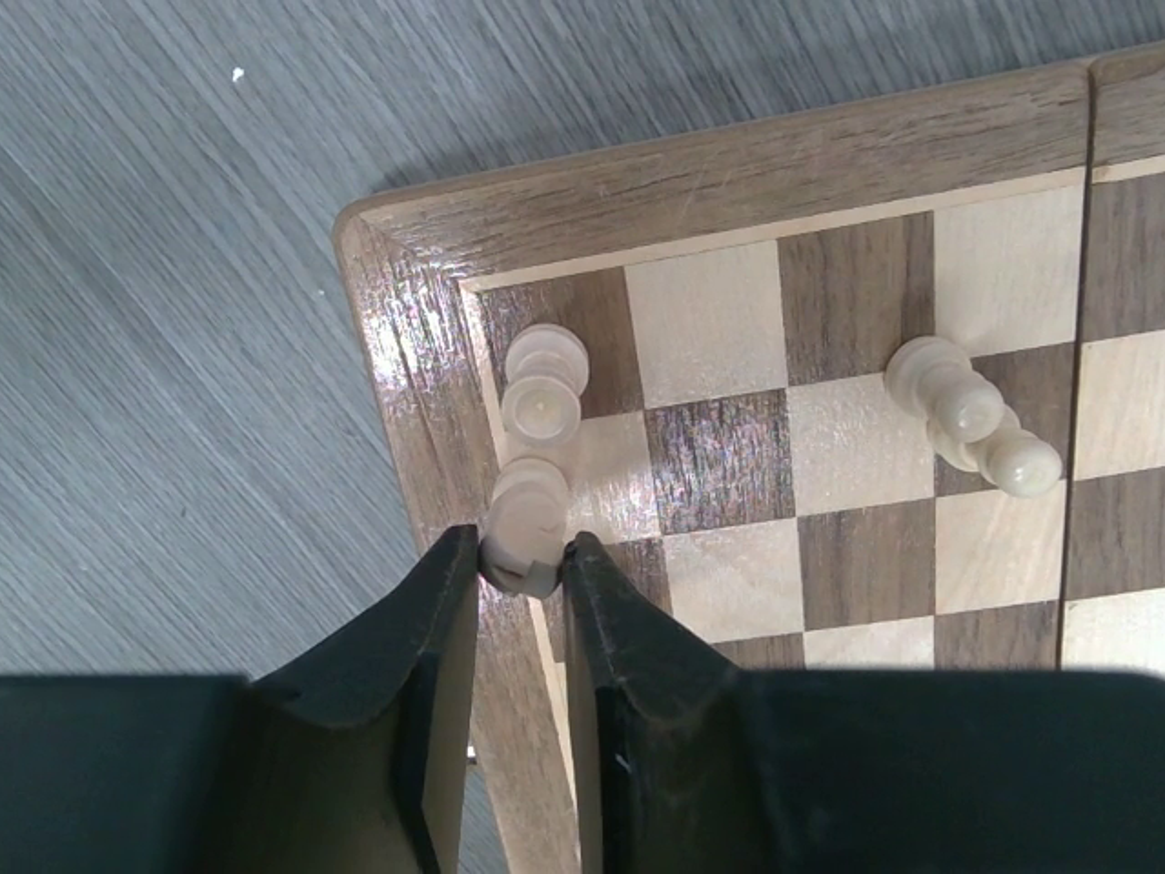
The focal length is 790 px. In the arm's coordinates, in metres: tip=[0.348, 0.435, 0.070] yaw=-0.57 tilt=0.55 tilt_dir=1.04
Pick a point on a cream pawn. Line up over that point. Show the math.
Cream pawn: pixel (528, 510)
Where the gripper would land: (517, 542)
Error right in the picture ≈ 0.003 m
Error up in the picture ≈ 0.012 m
Picture right, in the arm's axes = (cos(yaw), sin(yaw)) = (cos(-0.57), sin(-0.57)) = (0.842, -0.540)
Picture up, in the arm's axes = (-sin(yaw), cos(yaw)) = (0.540, 0.842)
Move = error right × picture right + error up × picture up = 0.003 × (0.842, -0.540) + 0.012 × (0.540, 0.842) = (0.009, 0.008) m
Target = tip + move = (0.348, 0.435) + (0.009, 0.008) = (0.357, 0.443) m
Length of the move = √(0.009² + 0.008²) = 0.012 m
Already lined up (within 0.02 m)? 0.012 < 0.02, so yes
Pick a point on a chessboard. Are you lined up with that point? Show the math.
Chessboard: pixel (718, 175)
Where the gripper would land: (517, 542)
Error right in the picture ≈ 0.038 m
Error up in the picture ≈ 0.066 m
Picture right, in the arm's axes = (cos(yaw), sin(yaw)) = (cos(-0.57), sin(-0.57)) = (0.842, -0.540)
Picture up, in the arm's axes = (-sin(yaw), cos(yaw)) = (0.540, 0.842)
Move = error right × picture right + error up × picture up = 0.038 × (0.842, -0.540) + 0.066 × (0.540, 0.842) = (0.068, 0.035) m
Target = tip + move = (0.348, 0.435) + (0.068, 0.035) = (0.416, 0.470) m
Length of the move = √(0.068² + 0.035²) = 0.076 m
Lined up (within 0.02 m)? 0.076 ≥ 0.02, so no
